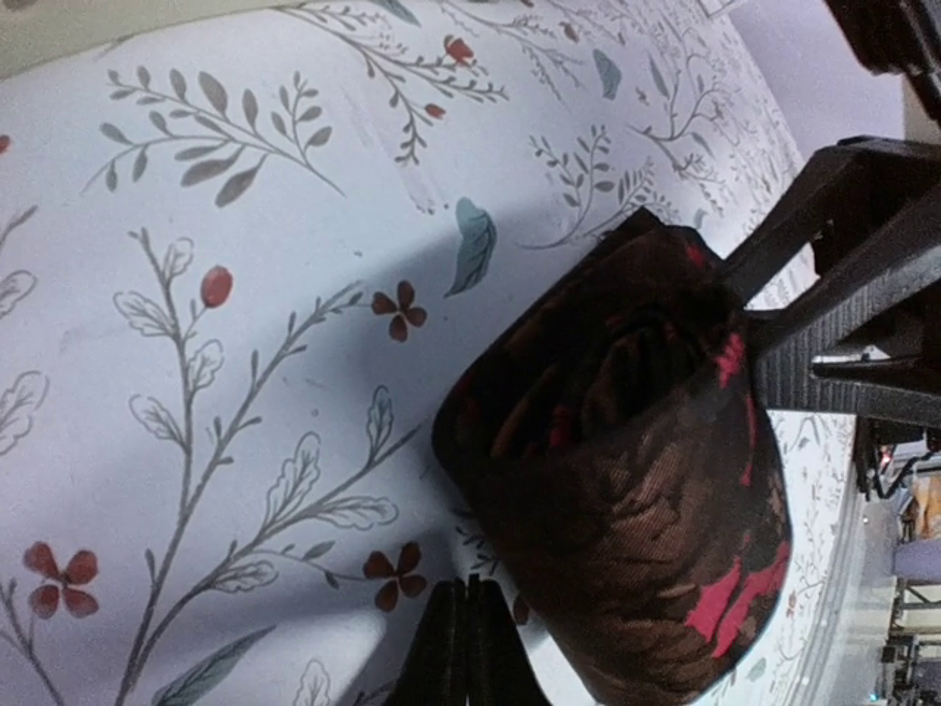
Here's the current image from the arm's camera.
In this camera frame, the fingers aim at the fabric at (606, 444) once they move up.
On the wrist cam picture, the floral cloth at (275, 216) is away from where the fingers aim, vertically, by 0.07 meters up.
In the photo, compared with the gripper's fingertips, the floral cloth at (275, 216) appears higher.
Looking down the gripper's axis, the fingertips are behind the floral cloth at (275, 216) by 0.03 meters.
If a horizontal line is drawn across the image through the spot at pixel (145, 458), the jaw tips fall below it.
